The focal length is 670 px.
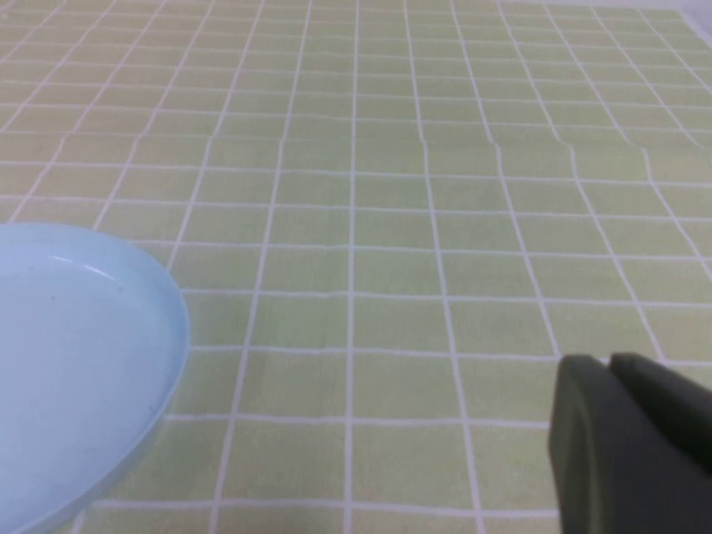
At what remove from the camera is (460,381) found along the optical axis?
1.117 feet

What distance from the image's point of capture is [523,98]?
608 mm

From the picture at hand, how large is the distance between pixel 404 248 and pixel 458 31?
40.5 centimetres

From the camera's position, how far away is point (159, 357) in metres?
0.335

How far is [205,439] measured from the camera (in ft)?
1.009

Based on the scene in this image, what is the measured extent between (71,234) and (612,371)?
346 mm

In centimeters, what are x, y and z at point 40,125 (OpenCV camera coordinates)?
(-24.4, -12.2, 53.0)

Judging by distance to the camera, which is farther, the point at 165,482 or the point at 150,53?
the point at 150,53

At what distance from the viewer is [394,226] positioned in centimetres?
44.3

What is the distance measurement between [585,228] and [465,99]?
206 mm

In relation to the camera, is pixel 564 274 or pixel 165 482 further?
pixel 564 274

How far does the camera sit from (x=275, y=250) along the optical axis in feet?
1.372

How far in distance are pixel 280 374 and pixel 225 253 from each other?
0.108 m

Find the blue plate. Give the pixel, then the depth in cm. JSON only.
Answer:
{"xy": [67, 356], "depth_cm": 33.8}

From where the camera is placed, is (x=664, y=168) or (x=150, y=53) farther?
(x=150, y=53)

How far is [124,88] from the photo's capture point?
591 mm

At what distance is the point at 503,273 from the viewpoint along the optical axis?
40.9cm

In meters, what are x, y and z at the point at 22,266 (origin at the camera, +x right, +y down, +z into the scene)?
(-0.186, -0.008, 0.382)
